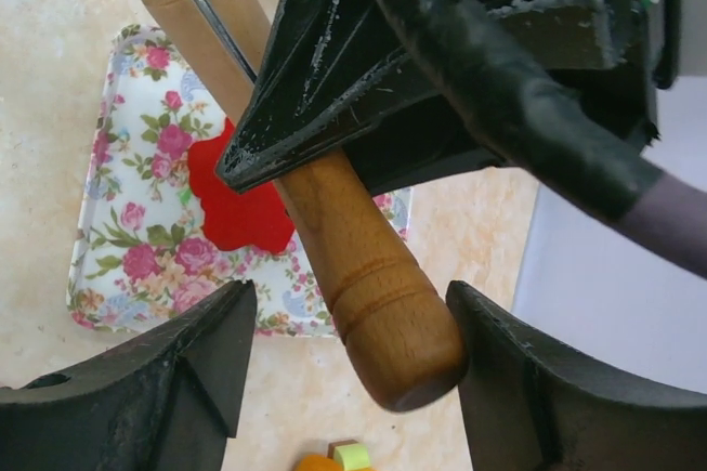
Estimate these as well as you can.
If the red dough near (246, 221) were slid straight up to the top edge of the photo, would it still be in the left half?
Yes.
A time-of-flight sensor at the camera times light round trips. Which gives the shorter round trip: the pale wooden rolling pin or the red dough?
The pale wooden rolling pin.
In image terms, which way, left or right, should the gripper shift to go from the pale wooden rolling pin over to the red dough?
Left.
Suppose a haze effect is added that grows stronger toward the bottom of the picture; which of the red dough or the pale wooden rolling pin looks hazier?
The pale wooden rolling pin.
If a portrait-mode effect kept the foreground crisp and blurred the background, which of the red dough or the pale wooden rolling pin would end up blurrier?
The red dough.
